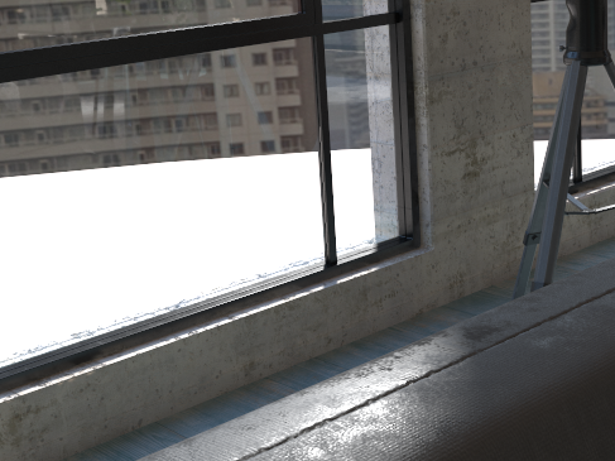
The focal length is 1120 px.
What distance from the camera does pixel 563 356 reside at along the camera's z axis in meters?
1.00

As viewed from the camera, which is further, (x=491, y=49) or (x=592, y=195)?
(x=592, y=195)

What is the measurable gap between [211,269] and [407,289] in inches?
24.5

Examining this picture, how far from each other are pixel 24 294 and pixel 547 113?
1800 mm

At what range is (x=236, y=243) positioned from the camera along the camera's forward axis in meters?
2.72

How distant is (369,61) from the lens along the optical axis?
9.55 ft

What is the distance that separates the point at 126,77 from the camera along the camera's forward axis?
7.99 feet

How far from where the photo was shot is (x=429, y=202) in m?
3.06

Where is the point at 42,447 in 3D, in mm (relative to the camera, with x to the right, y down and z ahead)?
(-548, 447, 2368)

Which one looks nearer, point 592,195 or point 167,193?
point 167,193

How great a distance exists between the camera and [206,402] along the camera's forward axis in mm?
2632

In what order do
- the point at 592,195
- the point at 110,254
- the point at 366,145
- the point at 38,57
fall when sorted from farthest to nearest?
1. the point at 592,195
2. the point at 366,145
3. the point at 110,254
4. the point at 38,57

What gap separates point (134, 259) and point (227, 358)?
1.11ft

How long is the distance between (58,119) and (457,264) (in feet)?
4.26

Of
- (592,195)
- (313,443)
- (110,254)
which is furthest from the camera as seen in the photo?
(592,195)

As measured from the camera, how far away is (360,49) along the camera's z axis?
9.46 ft

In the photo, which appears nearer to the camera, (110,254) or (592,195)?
(110,254)

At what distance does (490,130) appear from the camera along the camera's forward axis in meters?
3.17

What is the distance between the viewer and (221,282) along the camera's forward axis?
270 centimetres

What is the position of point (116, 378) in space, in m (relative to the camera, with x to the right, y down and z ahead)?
(-0.41, 0.32, 2.46)

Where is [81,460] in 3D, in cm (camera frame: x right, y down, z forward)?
(-47, 48, 239)

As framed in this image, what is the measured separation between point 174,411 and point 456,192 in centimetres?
103

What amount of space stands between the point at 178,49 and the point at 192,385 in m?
0.77
